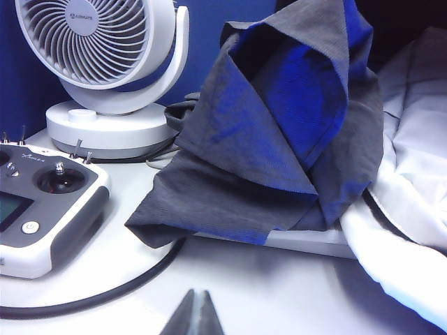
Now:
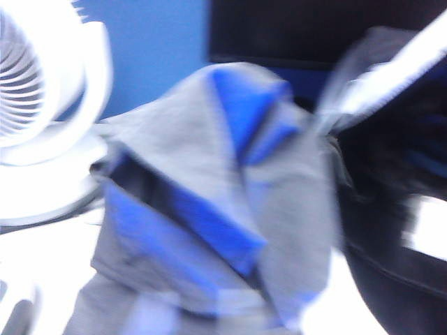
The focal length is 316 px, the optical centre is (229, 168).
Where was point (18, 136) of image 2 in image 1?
[115, 81]
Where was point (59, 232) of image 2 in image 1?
[130, 169]
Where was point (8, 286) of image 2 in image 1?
[98, 176]
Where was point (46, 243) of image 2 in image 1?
[120, 174]
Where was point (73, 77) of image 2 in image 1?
[165, 42]
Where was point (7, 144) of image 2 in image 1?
[106, 87]
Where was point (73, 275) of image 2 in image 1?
[140, 196]
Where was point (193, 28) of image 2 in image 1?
hidden
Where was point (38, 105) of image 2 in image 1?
[140, 53]
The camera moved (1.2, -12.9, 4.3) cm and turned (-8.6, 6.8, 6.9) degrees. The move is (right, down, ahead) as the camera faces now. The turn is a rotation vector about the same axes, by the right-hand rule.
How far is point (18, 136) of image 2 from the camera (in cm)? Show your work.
Match in image 1: (115, 81)
Lens distortion: small
Without the rotation = (115, 81) rotated by (8.6, -6.8, -6.9) degrees = (49, 40)
Disparity in y = 40 - 136 = -96 px
Pixels from centre = 40 - 168 = -128 px
Depth = (focal length * move down - pixels from centre * move ahead) / disparity = (316 * (-12.9) - (-128) * 4.3) / (-96) = (-4076.4 - (-550.4)) / (-96) = -3526 / (-96) = 36.7 cm
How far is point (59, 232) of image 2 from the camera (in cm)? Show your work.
Match in image 1: (130, 169)
Lens distortion: small
Without the rotation = (130, 169) rotated by (8.6, -6.8, -6.9) degrees = (84, 135)
Disparity in y = 135 - 232 = -97 px
Pixels from centre = 135 - 168 = -33 px
Depth = (focal length * move down - pixels from centre * move ahead) / disparity = (316 * (-12.9) - (-33) * 4.3) / (-97) = (-4076.4 - (-141.9)) / (-97) = -3934.5 / (-97) = 40.6 cm
